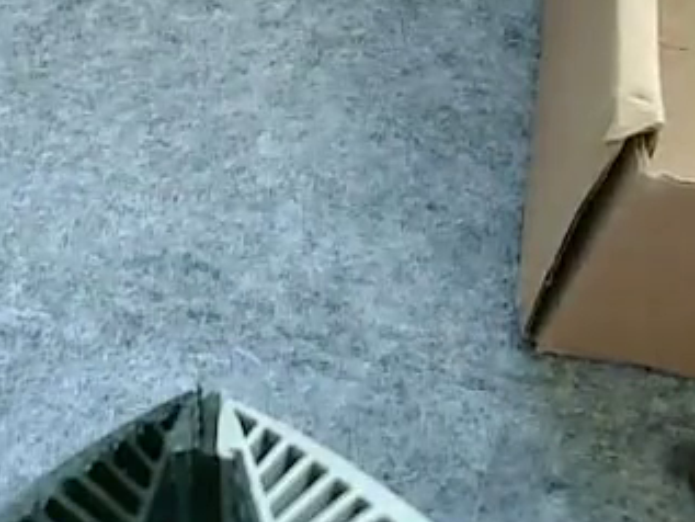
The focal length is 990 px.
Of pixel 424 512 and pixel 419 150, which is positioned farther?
pixel 419 150

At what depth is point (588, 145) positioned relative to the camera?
0.151 meters

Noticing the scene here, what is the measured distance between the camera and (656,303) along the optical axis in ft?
0.555

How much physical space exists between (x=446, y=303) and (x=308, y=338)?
27 mm

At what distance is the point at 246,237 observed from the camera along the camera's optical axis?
0.191 meters

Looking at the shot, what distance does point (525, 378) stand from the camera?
0.601 ft

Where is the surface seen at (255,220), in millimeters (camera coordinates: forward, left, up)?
(193, 18, 8)

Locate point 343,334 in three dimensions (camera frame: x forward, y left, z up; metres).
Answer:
(0.183, 0.001, -0.013)

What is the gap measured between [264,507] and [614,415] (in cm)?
9.3

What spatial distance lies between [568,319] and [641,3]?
54 millimetres

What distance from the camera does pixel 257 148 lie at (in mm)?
202

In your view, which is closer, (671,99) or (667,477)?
(667,477)

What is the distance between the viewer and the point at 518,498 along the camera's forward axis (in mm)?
172

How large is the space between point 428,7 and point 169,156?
0.229ft

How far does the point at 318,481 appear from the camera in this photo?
0.111 meters

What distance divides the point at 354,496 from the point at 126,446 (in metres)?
0.028

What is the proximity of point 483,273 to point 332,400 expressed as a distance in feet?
0.130

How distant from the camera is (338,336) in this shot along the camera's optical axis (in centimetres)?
18.3

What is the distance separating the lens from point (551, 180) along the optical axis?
0.576 ft

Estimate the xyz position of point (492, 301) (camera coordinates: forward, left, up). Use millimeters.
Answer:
(190, -27, -8)
